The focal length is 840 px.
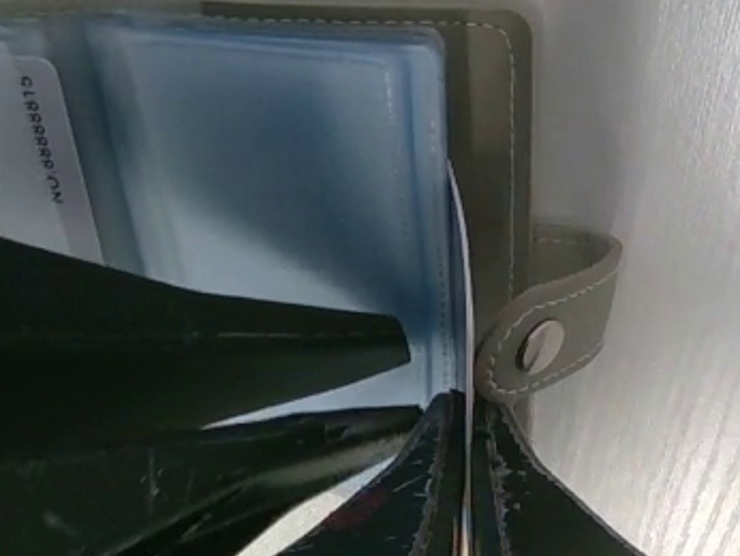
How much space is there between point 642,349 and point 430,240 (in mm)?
50

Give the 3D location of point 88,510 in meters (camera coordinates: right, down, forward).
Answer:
(-0.033, 0.027, 0.104)

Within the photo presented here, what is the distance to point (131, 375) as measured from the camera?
0.409 ft

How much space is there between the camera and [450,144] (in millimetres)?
150

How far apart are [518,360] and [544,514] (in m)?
0.054

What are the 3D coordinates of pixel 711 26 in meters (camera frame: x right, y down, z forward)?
(0.055, -0.041, 0.130)

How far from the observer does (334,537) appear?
0.084m

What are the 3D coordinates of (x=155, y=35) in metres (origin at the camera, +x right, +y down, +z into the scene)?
(-0.037, -0.043, 0.155)

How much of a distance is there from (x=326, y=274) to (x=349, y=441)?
0.042 meters

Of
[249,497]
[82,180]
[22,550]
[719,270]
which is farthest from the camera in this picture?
[82,180]

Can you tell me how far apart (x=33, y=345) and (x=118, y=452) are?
0.68 inches

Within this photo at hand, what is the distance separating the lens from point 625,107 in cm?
14.0

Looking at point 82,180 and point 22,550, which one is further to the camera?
point 82,180

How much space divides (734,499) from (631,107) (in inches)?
3.66

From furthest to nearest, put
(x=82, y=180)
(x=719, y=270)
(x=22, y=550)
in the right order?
(x=82, y=180)
(x=719, y=270)
(x=22, y=550)

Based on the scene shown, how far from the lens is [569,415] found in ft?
0.580

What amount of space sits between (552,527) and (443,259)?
2.98 inches

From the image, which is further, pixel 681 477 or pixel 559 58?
pixel 681 477

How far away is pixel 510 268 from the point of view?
0.158 meters

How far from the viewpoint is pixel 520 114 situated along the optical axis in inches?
5.74

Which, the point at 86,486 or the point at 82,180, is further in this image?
the point at 82,180

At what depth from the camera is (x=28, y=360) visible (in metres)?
0.113

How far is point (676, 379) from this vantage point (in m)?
0.164
